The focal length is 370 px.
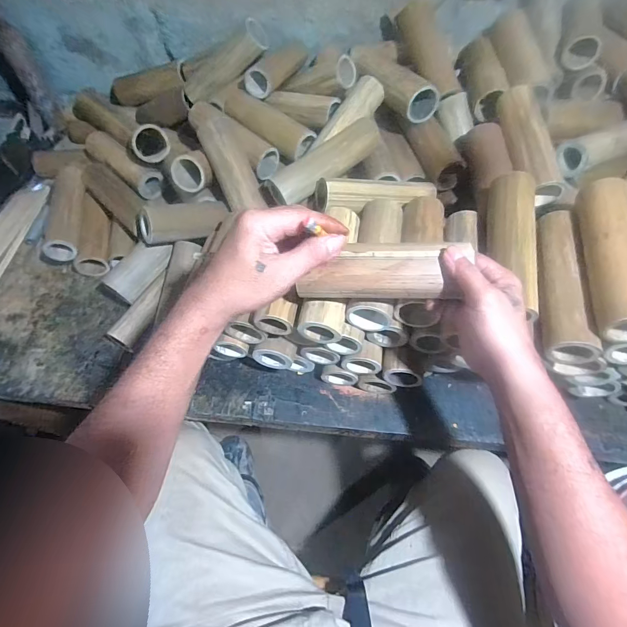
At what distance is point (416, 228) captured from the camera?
47.4 centimetres

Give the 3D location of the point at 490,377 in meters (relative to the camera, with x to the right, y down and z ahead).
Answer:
(0.163, 0.059, 0.339)

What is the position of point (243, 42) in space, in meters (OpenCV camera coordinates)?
(-0.124, -0.479, 0.651)

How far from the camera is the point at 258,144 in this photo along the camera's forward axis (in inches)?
24.34

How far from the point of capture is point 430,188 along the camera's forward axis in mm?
550

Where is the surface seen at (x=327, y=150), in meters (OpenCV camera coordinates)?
(0.020, -0.233, 0.527)

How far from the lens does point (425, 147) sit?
0.581 meters

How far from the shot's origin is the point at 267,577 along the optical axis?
47.3 centimetres

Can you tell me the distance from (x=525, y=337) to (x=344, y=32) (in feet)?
2.216

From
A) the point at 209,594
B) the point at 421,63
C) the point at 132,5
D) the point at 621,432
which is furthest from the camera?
the point at 132,5

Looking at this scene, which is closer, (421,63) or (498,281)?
(498,281)

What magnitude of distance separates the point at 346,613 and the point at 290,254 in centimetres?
44.3

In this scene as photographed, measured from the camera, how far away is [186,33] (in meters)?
0.778

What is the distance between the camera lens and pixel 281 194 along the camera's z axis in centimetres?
52.8

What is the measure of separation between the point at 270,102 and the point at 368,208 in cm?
32.4

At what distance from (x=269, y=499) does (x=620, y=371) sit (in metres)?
0.812

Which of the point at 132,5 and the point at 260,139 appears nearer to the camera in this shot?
the point at 260,139

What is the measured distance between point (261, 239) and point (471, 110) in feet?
1.634

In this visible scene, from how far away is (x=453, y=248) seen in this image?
1.169ft

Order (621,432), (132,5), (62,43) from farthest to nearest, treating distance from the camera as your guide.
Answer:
(62,43)
(132,5)
(621,432)

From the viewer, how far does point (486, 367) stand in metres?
0.339

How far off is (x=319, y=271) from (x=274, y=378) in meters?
0.256

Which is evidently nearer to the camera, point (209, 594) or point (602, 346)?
point (602, 346)
